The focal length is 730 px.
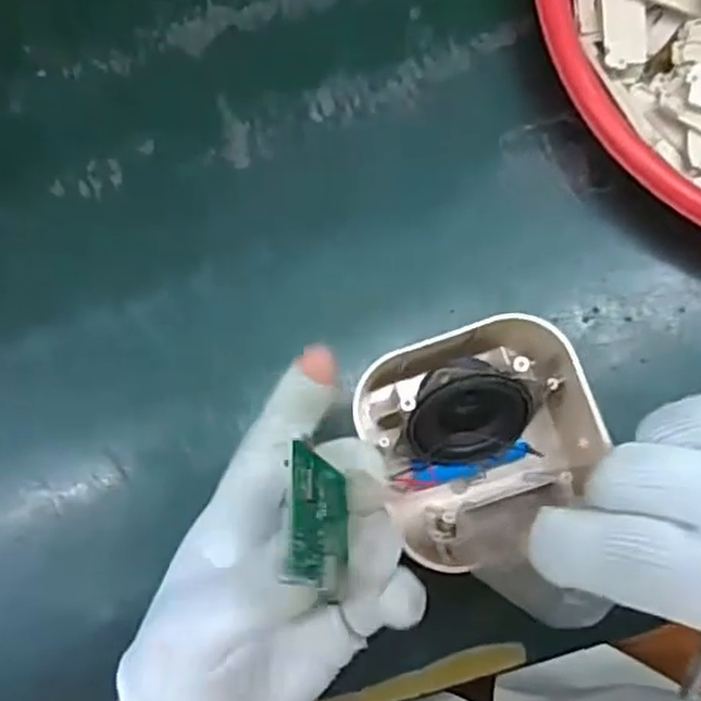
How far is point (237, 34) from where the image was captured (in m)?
0.375

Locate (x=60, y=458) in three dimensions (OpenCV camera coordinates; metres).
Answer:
(-0.144, 0.053, 0.346)

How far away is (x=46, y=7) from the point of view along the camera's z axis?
37.7 cm

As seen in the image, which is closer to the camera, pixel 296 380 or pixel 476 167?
pixel 296 380

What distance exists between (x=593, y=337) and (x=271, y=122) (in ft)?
0.613

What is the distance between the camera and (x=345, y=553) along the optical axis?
0.798 feet

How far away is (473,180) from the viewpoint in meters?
0.364

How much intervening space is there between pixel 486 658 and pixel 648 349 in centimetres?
15.8

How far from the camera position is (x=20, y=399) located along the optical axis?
35.0 cm

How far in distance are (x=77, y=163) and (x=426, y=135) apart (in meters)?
0.174

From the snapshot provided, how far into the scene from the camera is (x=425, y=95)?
37.0 centimetres

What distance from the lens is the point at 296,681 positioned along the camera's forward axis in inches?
10.79

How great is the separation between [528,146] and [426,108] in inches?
2.06

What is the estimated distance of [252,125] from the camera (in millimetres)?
369

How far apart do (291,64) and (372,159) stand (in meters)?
0.064

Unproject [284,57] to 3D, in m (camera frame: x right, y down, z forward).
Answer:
(-0.035, -0.146, 0.373)

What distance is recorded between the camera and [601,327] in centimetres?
35.5

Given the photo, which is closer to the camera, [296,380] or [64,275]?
[296,380]

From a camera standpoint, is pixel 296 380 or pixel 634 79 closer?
pixel 296 380

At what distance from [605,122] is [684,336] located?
0.336 ft

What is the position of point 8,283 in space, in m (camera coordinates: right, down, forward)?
(-0.174, -0.034, 0.356)
